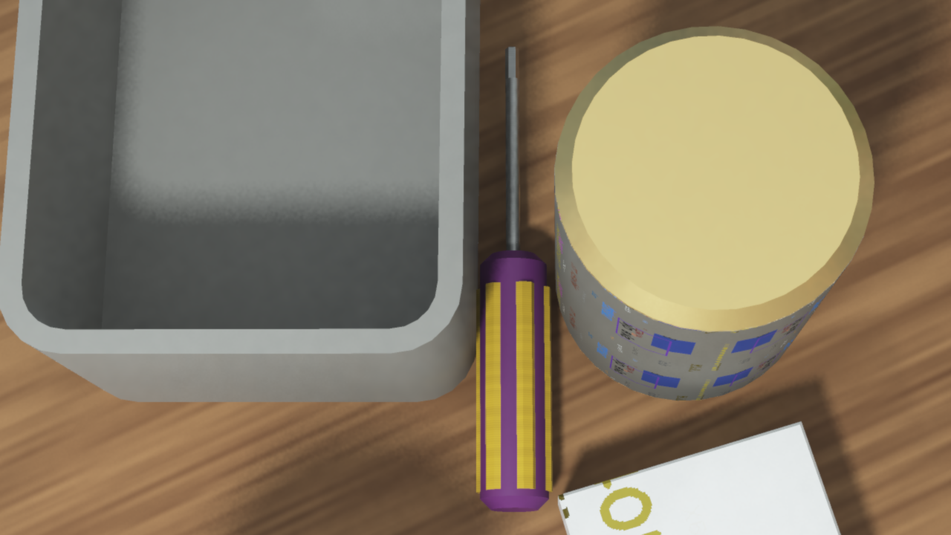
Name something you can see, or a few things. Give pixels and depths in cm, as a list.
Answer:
- can (704,208): 37.7 cm

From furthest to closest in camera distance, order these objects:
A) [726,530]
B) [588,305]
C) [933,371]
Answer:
[933,371] > [726,530] > [588,305]

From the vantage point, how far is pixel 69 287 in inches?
17.94

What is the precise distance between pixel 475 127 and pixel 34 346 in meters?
0.14

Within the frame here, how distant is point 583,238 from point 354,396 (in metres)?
0.12

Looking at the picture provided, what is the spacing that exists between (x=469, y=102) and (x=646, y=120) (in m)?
0.08

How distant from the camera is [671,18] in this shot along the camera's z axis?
1.657 ft

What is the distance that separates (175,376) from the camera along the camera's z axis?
441mm

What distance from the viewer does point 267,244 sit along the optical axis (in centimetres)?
49.1

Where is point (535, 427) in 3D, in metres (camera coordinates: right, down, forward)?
(0.017, 0.045, 0.459)

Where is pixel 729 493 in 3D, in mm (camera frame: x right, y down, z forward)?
(68, 61, 442)

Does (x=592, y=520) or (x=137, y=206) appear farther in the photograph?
(x=137, y=206)

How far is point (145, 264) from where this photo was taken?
0.49m

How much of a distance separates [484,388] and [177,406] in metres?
0.09

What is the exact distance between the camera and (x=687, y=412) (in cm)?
47.6

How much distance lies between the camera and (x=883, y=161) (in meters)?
0.49

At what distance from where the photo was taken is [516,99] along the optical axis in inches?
19.24
